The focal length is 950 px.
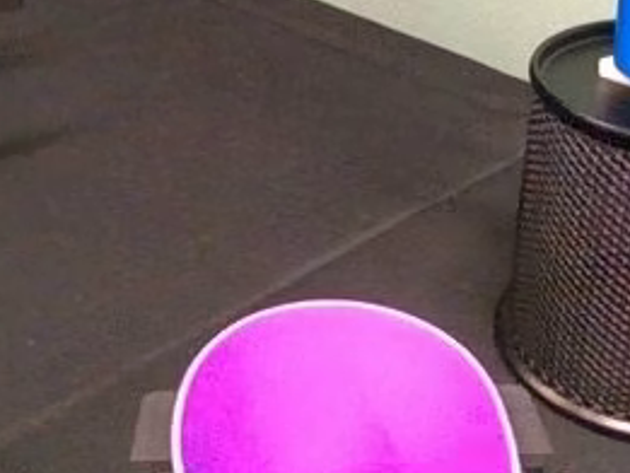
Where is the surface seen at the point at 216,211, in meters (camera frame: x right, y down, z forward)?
(-0.040, -0.011, 0.382)

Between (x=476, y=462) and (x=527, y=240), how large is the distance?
0.455ft

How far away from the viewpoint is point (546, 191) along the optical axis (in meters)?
0.271

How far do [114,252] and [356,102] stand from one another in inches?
6.69

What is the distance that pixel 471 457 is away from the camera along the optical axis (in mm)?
163

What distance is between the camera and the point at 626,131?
0.238 m

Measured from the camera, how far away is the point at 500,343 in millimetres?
319

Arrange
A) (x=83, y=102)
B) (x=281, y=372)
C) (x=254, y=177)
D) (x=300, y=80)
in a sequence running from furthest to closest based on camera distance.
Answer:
(x=300, y=80)
(x=83, y=102)
(x=254, y=177)
(x=281, y=372)

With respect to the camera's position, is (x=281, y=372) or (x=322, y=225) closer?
(x=281, y=372)

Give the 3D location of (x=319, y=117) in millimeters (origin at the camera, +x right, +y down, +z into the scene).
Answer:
(2, -58, 460)

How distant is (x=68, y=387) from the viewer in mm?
293

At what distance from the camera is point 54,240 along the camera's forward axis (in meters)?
0.359

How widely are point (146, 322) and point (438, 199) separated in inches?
5.48

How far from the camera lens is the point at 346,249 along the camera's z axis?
36.4cm

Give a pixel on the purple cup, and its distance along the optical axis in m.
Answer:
(339, 464), 0.178 m

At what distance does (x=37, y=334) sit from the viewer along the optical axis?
313 millimetres

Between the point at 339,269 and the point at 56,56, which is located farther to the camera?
the point at 56,56

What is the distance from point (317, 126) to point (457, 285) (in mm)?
133
